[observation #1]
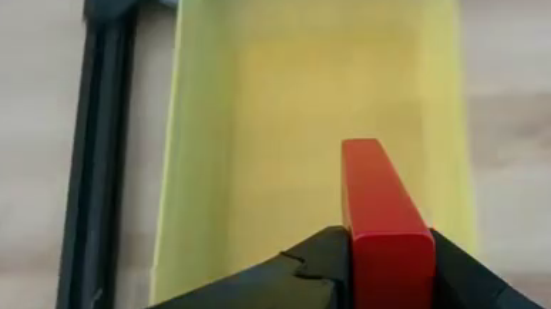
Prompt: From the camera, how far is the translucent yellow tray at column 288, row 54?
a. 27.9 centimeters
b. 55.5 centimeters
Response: a

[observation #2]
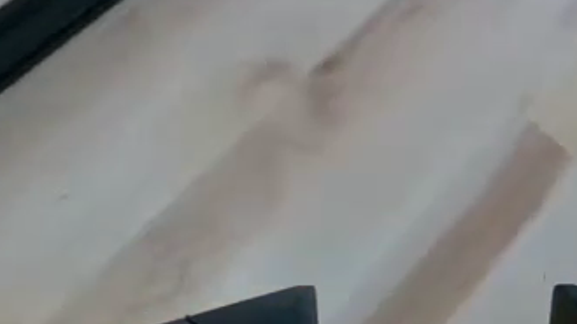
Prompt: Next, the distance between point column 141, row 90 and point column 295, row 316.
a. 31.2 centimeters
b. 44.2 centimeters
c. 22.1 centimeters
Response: c

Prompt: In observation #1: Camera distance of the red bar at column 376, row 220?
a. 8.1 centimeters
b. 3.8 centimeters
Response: a

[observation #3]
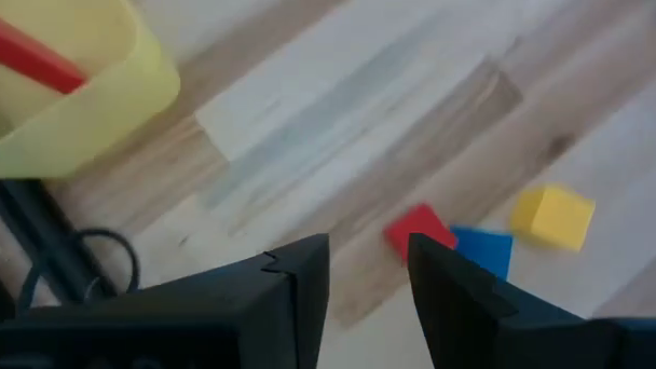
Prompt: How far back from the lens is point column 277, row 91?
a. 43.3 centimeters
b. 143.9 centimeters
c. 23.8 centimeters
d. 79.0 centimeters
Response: c

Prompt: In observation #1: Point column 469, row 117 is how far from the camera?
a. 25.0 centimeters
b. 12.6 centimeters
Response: a

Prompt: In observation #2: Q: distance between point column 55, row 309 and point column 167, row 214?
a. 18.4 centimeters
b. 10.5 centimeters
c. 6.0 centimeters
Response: c

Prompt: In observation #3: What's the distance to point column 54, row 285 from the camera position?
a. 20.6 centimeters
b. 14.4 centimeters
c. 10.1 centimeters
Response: a

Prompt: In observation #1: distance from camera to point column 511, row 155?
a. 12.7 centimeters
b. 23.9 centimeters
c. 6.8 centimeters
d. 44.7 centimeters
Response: b

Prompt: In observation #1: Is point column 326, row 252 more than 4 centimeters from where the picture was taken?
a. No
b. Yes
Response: b

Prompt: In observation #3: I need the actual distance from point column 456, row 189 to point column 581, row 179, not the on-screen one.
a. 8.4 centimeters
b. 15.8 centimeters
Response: a

